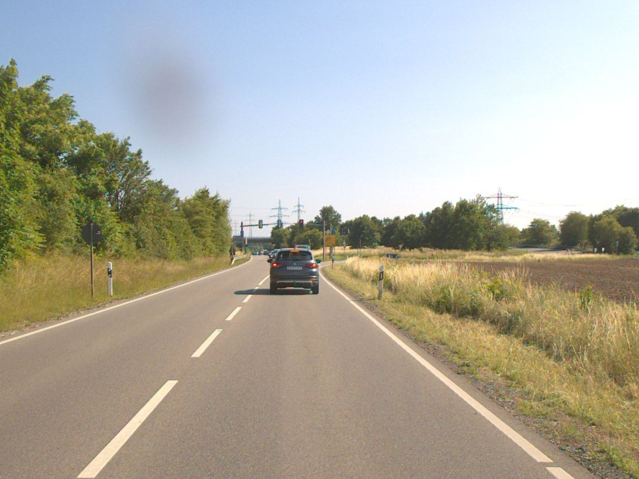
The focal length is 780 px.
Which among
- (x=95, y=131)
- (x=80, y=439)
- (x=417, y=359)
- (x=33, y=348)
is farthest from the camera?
(x=95, y=131)

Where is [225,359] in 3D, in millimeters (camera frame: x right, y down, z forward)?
(-1326, 1613, 10926)

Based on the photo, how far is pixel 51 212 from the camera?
32136 millimetres

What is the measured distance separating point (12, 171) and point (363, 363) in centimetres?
1706

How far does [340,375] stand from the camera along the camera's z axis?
9.64 meters

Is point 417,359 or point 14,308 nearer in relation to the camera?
point 417,359

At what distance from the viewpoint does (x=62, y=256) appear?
3212 centimetres

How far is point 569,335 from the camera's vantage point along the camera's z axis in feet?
43.1

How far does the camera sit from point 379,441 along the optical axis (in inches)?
249

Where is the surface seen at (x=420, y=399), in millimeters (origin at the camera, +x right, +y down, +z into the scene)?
(1056, 1593, 8115)

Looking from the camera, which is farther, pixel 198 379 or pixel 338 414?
pixel 198 379

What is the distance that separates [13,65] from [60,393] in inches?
737

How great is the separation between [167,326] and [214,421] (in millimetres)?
8761

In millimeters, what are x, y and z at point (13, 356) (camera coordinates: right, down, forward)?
(-4303, 1571, 10879)

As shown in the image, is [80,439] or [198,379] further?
[198,379]

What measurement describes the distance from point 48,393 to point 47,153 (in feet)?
94.1

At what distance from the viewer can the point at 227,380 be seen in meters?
9.19

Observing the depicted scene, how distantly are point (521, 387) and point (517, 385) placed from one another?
71mm

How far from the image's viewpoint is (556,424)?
705cm

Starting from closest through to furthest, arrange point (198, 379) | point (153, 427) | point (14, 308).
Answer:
point (153, 427)
point (198, 379)
point (14, 308)

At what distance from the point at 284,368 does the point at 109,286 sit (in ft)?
52.3

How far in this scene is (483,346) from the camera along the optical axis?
40.9ft

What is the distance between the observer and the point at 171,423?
6847 millimetres
